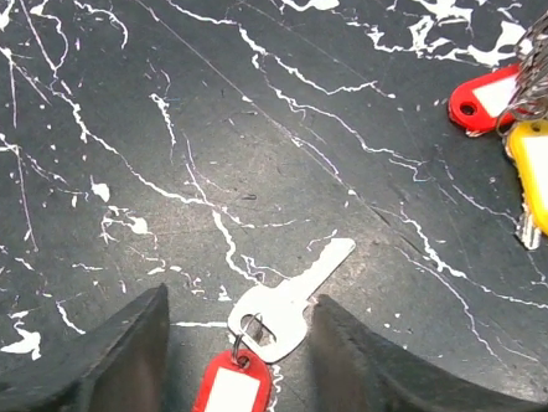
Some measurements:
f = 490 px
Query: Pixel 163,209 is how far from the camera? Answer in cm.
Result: About 18.2 cm.
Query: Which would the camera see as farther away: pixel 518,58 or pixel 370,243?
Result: Pixel 518,58.
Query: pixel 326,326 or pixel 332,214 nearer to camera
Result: Pixel 326,326.
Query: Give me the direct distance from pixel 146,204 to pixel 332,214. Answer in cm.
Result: About 7.0 cm.
